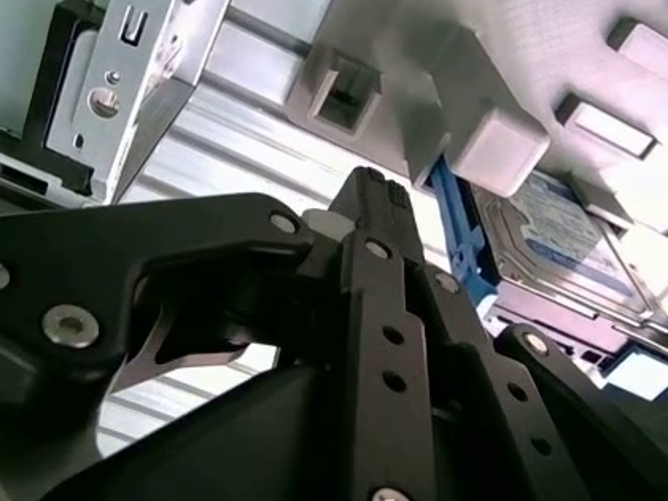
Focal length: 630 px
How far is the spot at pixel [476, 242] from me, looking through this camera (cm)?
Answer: 26.4 centimeters
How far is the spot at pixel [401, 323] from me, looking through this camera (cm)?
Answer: 9.9 centimeters
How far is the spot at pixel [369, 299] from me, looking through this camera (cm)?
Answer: 10.0 centimeters
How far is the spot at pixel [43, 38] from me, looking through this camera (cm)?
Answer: 19.5 centimeters
